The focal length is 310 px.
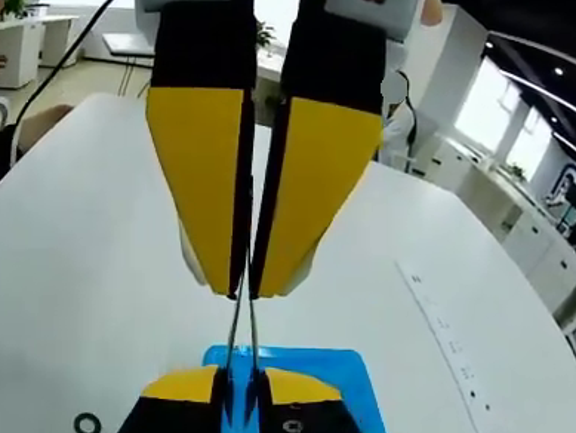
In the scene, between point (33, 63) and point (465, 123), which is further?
point (465, 123)

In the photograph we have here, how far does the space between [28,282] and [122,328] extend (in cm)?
9.8

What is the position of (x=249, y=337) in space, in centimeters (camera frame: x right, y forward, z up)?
(-3.2, 25.9, -10.6)

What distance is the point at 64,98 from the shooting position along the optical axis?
2.22 meters

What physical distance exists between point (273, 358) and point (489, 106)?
5.65m

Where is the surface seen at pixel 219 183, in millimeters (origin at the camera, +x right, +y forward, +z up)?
(-14, 62, 7)

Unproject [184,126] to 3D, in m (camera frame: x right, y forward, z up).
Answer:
(-0.020, 0.058, 0.018)

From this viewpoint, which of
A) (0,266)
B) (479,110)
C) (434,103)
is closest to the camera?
(0,266)

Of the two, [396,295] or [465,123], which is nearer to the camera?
[396,295]

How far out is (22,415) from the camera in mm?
116

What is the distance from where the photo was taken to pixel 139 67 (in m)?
3.61

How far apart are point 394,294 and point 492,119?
5.52 metres

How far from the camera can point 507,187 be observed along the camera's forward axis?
2.59 m

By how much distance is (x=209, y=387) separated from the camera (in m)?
0.08

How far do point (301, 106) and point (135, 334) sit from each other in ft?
0.74

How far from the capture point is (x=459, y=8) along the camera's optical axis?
9.951 ft

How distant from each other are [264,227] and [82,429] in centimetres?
19.4

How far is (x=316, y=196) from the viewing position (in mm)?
66

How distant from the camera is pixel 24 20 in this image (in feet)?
6.23

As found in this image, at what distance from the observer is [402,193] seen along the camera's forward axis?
2.479 feet

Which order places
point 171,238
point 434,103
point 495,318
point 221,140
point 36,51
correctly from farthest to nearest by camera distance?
point 434,103, point 36,51, point 495,318, point 171,238, point 221,140

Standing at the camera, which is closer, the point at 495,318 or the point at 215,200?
the point at 215,200

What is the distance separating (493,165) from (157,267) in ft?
11.26
